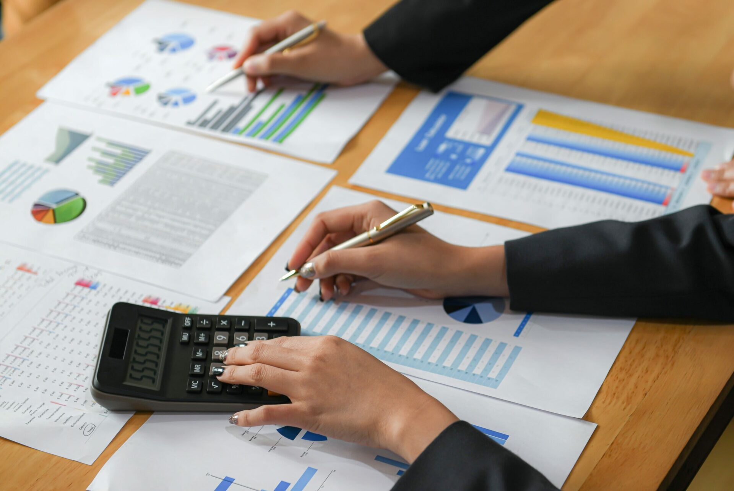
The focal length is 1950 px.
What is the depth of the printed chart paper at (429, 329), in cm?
156.1
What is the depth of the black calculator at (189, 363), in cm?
151.8
